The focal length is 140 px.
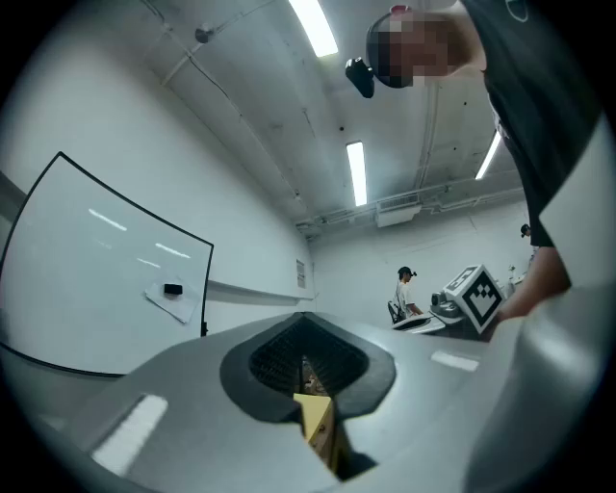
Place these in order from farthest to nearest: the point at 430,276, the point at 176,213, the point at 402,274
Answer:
the point at 430,276 > the point at 402,274 > the point at 176,213

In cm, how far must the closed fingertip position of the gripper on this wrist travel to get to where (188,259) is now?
107.9

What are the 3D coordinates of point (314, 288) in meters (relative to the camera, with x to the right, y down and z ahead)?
(0.170, 1.111, 3.646)

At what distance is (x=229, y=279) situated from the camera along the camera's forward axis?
52.03 inches

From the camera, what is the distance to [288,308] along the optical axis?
2.514 m

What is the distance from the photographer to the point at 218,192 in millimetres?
1429

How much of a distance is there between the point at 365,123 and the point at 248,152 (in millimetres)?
1788

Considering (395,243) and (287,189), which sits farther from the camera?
(395,243)

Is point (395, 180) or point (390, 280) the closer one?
point (395, 180)

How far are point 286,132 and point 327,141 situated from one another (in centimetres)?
64.8

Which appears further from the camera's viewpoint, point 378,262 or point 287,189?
point 378,262

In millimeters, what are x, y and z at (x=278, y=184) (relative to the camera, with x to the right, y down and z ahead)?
(-506, -1067, 2398)

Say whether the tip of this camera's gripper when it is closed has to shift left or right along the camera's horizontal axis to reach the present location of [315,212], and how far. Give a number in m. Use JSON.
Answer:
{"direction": "right", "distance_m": 0.172}

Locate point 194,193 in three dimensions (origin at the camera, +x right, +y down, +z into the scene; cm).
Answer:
(-105.9, -49.3, 112.0)

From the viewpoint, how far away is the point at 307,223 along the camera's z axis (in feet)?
11.535

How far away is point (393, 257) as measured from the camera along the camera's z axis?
3.213 meters

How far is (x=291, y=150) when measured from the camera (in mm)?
2055

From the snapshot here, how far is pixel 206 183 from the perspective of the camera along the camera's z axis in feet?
4.168

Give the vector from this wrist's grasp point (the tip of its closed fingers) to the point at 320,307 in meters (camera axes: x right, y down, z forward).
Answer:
(0.300, 1.503, 3.335)

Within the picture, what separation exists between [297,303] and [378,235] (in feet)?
8.554

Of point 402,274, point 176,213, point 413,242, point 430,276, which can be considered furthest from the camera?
point 413,242

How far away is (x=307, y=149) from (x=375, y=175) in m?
1.474

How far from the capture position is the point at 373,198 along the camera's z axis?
2.930 meters

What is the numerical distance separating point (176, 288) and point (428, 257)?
13.979 feet

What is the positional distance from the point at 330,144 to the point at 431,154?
2.022 meters

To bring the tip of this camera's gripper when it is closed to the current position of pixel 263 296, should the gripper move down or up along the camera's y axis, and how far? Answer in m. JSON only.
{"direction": "down", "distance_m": 0.684}

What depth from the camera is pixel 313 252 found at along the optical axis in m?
4.064
